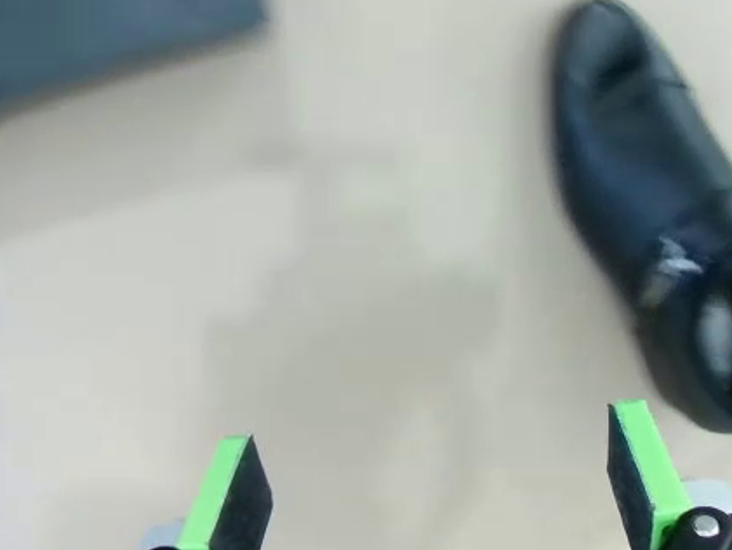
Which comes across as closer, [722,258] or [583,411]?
[722,258]

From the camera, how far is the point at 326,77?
13.36 inches

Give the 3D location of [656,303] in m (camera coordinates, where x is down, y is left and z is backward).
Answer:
(0.016, -0.152, -0.307)

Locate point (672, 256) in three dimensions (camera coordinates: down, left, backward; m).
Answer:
(-0.009, -0.156, -0.297)

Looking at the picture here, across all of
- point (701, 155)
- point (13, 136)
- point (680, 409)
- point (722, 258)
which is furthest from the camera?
point (680, 409)

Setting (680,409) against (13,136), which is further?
(680,409)

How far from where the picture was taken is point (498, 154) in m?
0.352

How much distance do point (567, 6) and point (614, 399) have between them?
24.9 centimetres

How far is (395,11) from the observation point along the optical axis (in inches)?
13.34

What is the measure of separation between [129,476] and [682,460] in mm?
361

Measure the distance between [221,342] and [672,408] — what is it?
0.286 meters

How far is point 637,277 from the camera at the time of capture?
1.052 feet

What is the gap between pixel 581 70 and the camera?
326 mm

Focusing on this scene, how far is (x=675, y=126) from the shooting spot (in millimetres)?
308

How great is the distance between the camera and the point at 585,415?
373 mm

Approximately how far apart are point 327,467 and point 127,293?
15.2cm

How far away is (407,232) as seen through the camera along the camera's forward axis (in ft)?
1.154

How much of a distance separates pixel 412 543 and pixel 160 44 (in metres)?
0.317

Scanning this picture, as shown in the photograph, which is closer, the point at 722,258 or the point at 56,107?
the point at 722,258

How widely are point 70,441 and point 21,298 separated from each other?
0.291 feet

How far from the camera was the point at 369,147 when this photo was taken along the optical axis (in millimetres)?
345

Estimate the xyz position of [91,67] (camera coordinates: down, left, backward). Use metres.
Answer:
(-0.096, 0.132, -0.269)

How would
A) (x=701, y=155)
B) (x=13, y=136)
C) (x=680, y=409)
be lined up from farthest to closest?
(x=680, y=409)
(x=13, y=136)
(x=701, y=155)
